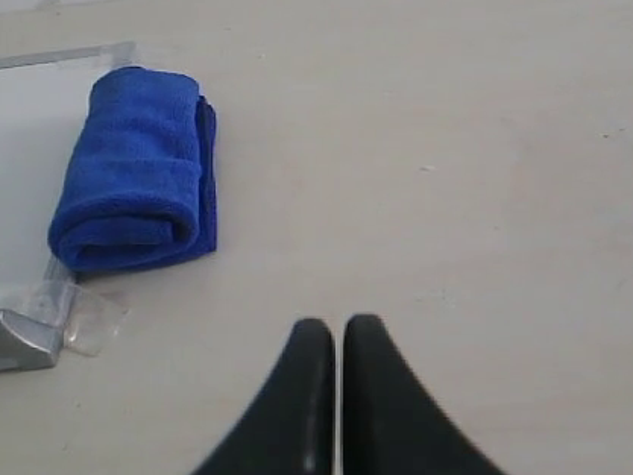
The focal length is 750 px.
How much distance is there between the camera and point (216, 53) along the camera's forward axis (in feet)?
1.831

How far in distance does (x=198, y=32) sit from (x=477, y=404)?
0.397 meters

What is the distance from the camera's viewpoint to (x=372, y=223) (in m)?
0.395

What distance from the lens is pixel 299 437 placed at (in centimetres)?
8.3

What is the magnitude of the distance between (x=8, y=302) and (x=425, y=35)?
337mm

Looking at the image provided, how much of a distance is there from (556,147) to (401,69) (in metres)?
0.134

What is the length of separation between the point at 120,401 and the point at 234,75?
0.274m

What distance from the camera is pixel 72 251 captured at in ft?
1.224

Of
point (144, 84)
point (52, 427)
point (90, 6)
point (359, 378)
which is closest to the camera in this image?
point (359, 378)

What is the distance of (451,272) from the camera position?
14.26 inches

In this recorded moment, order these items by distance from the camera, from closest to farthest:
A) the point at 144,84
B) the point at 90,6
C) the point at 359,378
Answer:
the point at 359,378 → the point at 144,84 → the point at 90,6

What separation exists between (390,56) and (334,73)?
0.043 metres

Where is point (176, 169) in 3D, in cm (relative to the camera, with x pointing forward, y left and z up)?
(40.2, 7.5, 3.7)

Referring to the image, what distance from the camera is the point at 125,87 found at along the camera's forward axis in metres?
0.448

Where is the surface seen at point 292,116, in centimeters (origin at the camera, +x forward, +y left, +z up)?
(48.1, 1.6, 7.9)

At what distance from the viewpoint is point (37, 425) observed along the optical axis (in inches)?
12.88

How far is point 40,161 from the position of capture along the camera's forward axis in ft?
1.546

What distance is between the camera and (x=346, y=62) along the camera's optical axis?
1.725 ft

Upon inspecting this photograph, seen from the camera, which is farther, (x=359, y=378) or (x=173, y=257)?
(x=173, y=257)

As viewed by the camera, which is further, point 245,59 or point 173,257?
point 245,59

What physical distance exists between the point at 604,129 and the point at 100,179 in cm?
28.4

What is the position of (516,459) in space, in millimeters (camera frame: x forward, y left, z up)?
(288, -75, -82)
